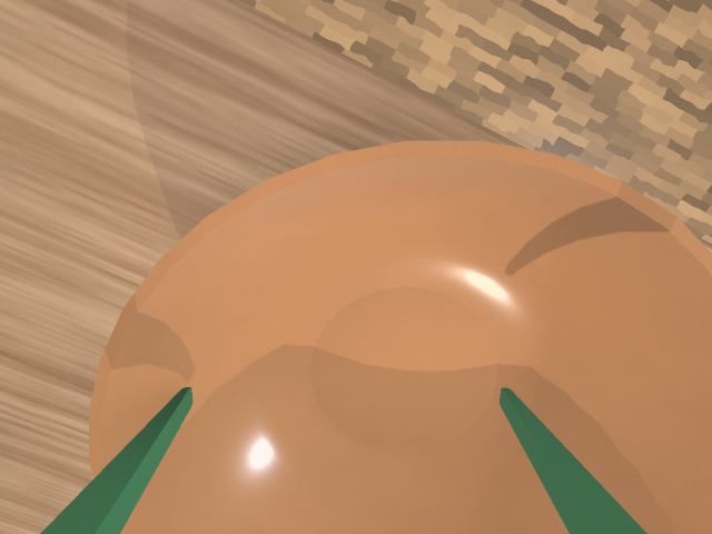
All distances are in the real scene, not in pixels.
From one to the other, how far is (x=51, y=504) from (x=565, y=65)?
32.86 inches

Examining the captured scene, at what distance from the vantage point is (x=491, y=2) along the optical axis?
68.4 cm

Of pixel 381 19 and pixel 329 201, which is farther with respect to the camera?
pixel 381 19

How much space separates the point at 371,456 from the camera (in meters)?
0.176

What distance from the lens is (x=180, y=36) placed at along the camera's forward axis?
13.6 cm

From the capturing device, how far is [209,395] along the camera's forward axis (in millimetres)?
144

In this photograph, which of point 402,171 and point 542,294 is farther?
point 542,294

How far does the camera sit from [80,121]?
0.471 ft

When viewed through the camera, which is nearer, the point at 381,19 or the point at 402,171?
the point at 402,171

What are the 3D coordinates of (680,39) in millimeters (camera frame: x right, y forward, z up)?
(529, 697, 371)

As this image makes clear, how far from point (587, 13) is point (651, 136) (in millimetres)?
234

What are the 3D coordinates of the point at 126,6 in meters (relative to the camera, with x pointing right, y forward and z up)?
(-0.072, 0.134, 0.082)

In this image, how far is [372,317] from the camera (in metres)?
0.159

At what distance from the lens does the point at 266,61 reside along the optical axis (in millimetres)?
138

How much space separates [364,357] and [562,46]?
0.747m

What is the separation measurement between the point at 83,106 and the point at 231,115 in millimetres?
49

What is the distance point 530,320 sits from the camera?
153mm
